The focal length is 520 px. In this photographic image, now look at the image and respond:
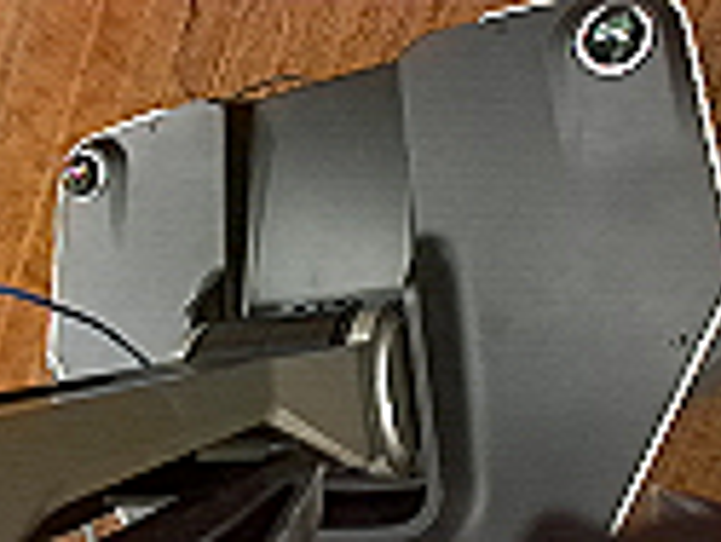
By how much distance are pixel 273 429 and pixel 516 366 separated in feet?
0.587

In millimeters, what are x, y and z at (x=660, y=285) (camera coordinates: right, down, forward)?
(211, 10, 349)

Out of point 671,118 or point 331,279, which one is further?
point 331,279

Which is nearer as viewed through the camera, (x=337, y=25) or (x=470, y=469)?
(x=470, y=469)

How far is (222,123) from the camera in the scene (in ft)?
1.771

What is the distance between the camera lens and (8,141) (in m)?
1.000

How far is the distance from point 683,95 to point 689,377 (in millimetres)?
202

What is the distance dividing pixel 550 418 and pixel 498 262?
119 mm

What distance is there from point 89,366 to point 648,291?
20.53 inches

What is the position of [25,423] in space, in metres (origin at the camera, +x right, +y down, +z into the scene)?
(-0.100, 0.046, 0.167)

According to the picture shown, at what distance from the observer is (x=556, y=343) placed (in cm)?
36.6

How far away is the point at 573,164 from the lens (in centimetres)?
38.2

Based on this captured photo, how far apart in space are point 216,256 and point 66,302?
188 millimetres

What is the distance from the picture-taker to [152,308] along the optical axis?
1.765ft

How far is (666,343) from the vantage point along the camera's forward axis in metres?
0.342

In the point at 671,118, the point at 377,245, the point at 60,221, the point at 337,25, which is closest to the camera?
the point at 671,118

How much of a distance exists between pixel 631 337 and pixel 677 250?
0.069 m

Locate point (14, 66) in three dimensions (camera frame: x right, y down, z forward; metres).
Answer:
(-0.617, -0.369, 0.994)

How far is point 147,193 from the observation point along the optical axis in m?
0.563

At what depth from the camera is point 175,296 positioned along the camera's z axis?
0.530 m

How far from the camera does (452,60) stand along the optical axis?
1.411ft

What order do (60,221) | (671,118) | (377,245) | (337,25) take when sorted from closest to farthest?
1. (671,118)
2. (377,245)
3. (60,221)
4. (337,25)
